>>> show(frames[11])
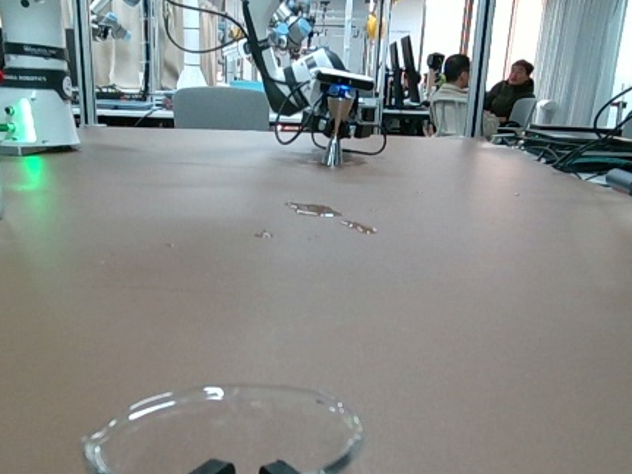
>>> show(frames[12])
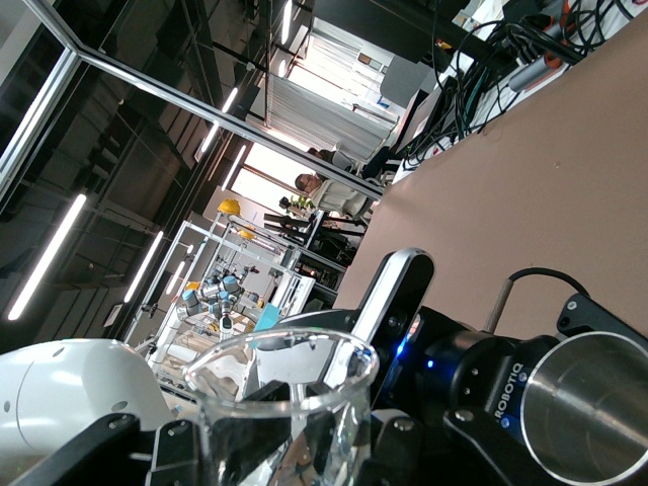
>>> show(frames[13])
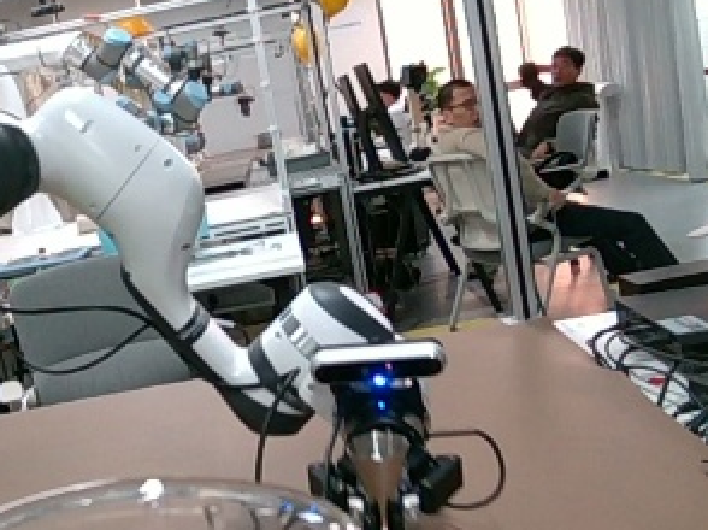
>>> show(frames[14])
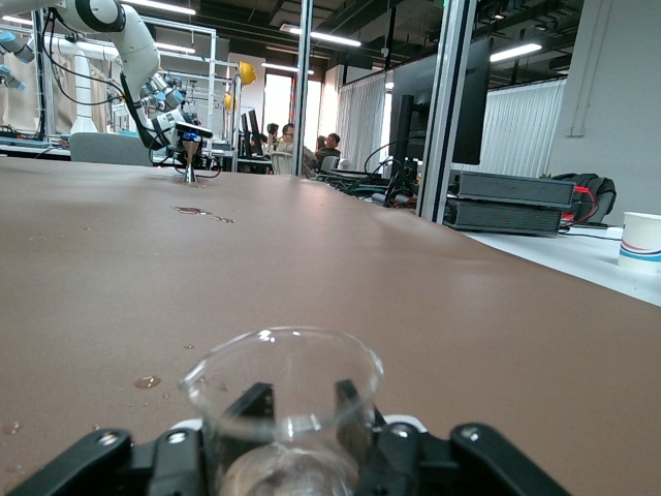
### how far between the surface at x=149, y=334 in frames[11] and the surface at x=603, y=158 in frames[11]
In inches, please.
43.3 inches

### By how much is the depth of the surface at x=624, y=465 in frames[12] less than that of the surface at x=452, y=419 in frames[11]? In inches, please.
4.9 inches

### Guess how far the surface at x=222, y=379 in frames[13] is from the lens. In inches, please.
37.0 inches

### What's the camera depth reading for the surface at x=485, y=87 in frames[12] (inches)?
34.0 inches

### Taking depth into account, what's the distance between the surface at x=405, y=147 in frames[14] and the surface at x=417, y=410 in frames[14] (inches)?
46.8 inches

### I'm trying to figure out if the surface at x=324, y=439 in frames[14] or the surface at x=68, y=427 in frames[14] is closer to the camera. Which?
The surface at x=324, y=439 in frames[14]

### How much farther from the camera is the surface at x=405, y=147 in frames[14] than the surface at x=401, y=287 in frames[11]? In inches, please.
34.6 inches

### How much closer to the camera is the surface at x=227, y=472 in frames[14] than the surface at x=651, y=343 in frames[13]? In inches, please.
49.1 inches

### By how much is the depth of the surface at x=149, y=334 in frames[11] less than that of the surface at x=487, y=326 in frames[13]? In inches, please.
51.2 inches

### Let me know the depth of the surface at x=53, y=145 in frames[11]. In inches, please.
41.3 inches

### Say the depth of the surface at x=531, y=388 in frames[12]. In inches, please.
5.9 inches

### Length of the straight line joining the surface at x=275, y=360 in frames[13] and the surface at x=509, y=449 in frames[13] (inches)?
12.9 inches

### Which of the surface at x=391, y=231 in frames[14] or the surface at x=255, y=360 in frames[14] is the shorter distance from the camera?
The surface at x=255, y=360 in frames[14]

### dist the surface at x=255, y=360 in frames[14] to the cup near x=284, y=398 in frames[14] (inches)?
1.5 inches

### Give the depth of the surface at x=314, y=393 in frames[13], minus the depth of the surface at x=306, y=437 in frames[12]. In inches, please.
33.2 inches

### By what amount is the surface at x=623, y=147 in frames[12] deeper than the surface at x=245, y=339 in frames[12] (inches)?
9.9 inches

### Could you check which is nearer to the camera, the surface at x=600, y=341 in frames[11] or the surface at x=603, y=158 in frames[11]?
The surface at x=600, y=341 in frames[11]

